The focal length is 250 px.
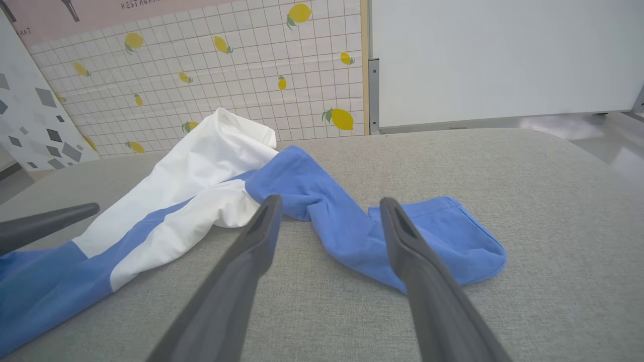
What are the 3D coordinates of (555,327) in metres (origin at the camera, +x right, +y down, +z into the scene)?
(0.171, 0.109, 0.176)

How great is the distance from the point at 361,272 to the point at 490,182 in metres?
0.218

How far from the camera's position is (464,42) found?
0.899m

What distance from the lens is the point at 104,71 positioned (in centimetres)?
89.9

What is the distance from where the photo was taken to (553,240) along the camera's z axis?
0.235 m

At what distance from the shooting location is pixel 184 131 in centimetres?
102.6

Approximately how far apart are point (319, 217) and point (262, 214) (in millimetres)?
162

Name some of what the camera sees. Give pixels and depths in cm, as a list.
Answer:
- lemon-print tiled wall [226,65]: 86.4 cm
- white panel [503,60]: 92.1 cm

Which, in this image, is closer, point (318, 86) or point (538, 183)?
point (538, 183)

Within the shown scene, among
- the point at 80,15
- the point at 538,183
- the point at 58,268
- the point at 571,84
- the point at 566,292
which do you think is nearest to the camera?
the point at 566,292

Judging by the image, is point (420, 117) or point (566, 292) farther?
point (420, 117)

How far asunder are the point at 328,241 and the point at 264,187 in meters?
0.096

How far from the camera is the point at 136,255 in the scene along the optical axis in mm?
248

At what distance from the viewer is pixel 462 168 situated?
0.339m

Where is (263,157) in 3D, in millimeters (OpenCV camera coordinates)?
(-82, -31, 344)

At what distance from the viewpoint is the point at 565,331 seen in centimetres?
17.3

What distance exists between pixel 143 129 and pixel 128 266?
1.025 metres

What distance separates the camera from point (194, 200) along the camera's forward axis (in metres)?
0.283
